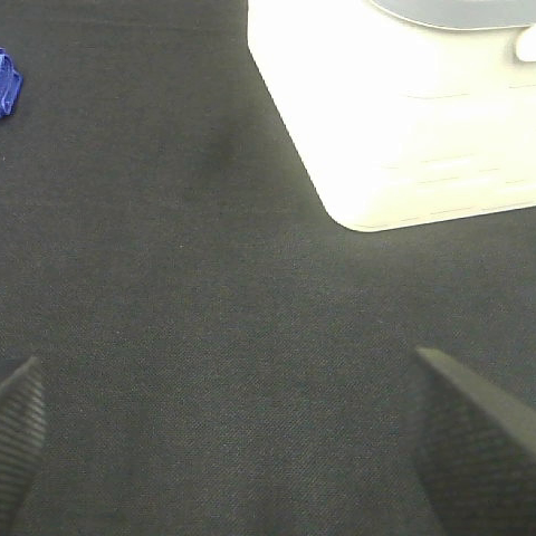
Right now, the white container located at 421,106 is 26.9 centimetres from the gripper tips.
